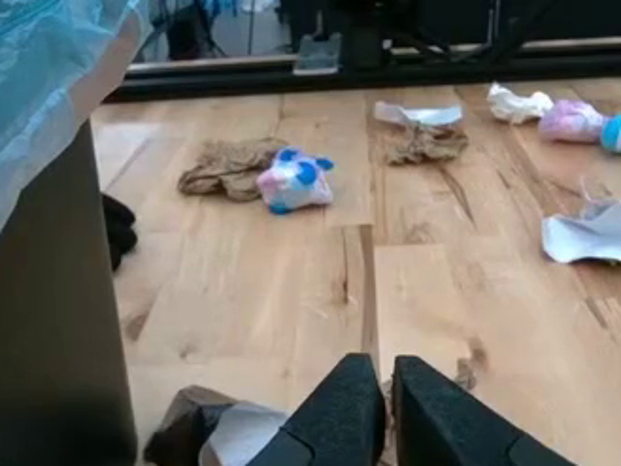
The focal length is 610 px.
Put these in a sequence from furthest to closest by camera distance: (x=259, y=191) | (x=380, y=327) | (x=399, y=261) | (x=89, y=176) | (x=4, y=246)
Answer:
(x=259, y=191), (x=399, y=261), (x=380, y=327), (x=89, y=176), (x=4, y=246)

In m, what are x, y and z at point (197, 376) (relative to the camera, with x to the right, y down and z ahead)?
(-0.057, 0.073, 0.308)

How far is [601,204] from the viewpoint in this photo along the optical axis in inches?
15.10

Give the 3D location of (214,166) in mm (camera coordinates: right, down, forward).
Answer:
(-77, -53, 505)

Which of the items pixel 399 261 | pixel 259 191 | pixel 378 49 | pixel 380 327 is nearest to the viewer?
pixel 380 327

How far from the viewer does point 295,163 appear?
45.7 centimetres

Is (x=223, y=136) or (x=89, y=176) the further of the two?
(x=223, y=136)

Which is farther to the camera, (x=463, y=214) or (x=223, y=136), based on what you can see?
(x=223, y=136)

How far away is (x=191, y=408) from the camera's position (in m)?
0.261

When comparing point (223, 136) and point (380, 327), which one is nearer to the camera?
point (380, 327)

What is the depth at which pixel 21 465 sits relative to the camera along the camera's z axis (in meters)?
0.166

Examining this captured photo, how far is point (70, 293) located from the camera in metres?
0.196

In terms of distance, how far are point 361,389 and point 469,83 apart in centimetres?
66.9

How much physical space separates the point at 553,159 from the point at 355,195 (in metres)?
0.176

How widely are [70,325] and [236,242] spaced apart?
0.231 metres

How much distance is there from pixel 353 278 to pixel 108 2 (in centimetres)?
24.3

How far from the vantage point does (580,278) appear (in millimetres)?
358

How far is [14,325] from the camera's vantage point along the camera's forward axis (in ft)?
0.528

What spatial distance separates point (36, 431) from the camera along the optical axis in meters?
0.176

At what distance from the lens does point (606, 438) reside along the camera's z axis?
25.2 cm

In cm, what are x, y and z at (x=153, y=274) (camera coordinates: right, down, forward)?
(-10.0, 2.7, 39.5)

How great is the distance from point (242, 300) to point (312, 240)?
0.260 feet

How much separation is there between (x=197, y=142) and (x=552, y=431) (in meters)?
0.442
